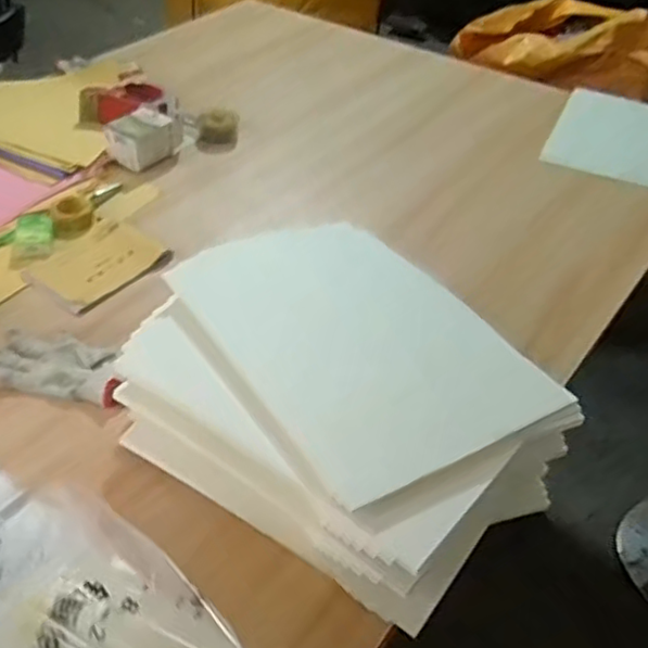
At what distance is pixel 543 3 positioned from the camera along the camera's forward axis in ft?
8.367

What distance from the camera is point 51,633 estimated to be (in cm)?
44.6

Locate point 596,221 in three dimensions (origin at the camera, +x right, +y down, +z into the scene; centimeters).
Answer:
(46.0, -17.1, 129.1)

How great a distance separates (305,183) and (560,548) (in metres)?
1.092

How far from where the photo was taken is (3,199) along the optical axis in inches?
42.13

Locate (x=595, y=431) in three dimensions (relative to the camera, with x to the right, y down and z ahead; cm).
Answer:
(70.0, 28.9, 191.8)

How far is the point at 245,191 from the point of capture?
1.172m

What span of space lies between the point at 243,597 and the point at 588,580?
126.2 cm

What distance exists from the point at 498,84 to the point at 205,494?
3.707 ft

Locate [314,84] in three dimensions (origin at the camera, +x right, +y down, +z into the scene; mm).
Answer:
(-31, -538, 1629)

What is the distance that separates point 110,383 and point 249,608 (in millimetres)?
308

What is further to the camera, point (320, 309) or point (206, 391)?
point (320, 309)

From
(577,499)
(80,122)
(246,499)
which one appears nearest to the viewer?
(246,499)

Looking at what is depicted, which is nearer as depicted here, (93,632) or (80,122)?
(93,632)

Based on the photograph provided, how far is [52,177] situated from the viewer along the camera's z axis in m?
1.118

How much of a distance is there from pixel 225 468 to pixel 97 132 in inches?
31.38

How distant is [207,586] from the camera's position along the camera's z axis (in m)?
0.666

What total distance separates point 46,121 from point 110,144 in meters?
0.184

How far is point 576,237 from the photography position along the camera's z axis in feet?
4.274

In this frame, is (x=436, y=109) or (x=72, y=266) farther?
(x=436, y=109)

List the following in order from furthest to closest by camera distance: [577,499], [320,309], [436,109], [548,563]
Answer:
[577,499], [548,563], [436,109], [320,309]

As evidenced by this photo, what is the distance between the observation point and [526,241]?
1337 mm

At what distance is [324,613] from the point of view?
25.71 inches
